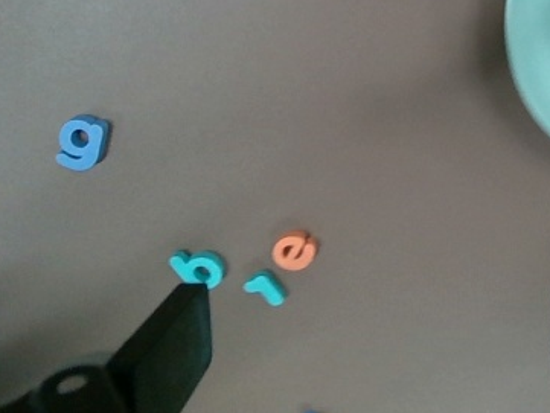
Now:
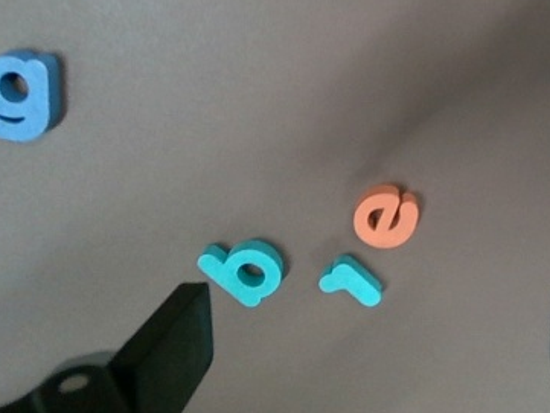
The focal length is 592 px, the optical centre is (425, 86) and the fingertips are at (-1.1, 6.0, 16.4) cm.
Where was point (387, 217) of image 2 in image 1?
[294, 251]
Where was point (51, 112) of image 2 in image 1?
[99, 154]
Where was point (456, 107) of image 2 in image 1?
[349, 191]
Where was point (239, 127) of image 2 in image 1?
[212, 180]
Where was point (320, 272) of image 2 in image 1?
[246, 278]
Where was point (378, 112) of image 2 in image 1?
[299, 185]
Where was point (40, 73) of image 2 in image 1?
[97, 132]
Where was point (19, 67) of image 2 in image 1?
[85, 127]
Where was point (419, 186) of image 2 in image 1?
[319, 235]
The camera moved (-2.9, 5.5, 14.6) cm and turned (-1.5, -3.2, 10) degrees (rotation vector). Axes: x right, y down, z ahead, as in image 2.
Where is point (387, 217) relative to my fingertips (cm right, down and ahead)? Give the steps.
In image 1: (294, 251)
Lens distortion: small, but the point shifts too little to triangulate reliably
Estimated depth ≈ 23.9 cm
Right of the camera = (x - centre x) * depth / focal length = (387 - 425) * 23.9 / 592 = -1.5 cm
Down from the camera = (y - centre y) * depth / focal length = (217 - 86) * 23.9 / 592 = 5.3 cm
Offset = (right, down, depth) - fingertips = (-1.5, 5.3, 23.9) - (-1.1, 6.0, 16.4) = (-0.4, -0.7, 7.5) cm
Would closing now pinch that exact spot? no
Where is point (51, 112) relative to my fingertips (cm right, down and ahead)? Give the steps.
In image 1: (99, 154)
Lens distortion: small
Corrected for the turn = (99, 154) rotated by (1.5, 3.2, -10) degrees = (157, 188)
Disparity in x = 157 - 51 = 106 px
Pixels from centre = 157 - 425 = -268 px
Depth = (focal length * move right - pixels from centre * move ahead) / disparity = (592 * (-2.9) - (-268) * 14.6) / 106 = (-1716.8 - (-3912.8)) / 106 = 2196 / 106 = 20.7 cm
Right of the camera ≈ -13.3 cm
Down from the camera ≈ 0.9 cm
Offset = (right, down, depth) - fingertips = (-13.3, 0.9, 20.7) - (-1.1, 6.0, 16.4) = (-12.2, -5.1, 4.3) cm
Would closing now pinch that exact spot? no
